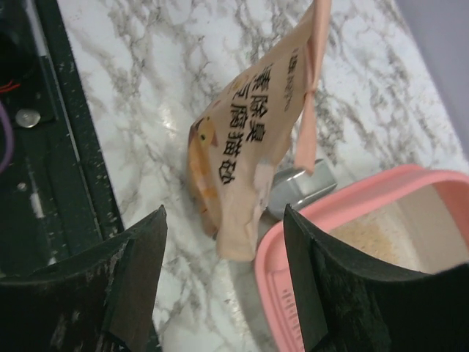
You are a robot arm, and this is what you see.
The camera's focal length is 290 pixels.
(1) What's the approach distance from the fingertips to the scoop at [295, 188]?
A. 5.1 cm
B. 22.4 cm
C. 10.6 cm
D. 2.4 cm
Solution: B. 22.4 cm
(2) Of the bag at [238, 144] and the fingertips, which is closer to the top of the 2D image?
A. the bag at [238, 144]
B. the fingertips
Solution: A. the bag at [238, 144]
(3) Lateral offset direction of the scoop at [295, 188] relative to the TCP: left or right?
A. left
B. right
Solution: B. right
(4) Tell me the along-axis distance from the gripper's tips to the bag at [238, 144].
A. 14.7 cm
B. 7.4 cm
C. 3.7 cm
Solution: A. 14.7 cm
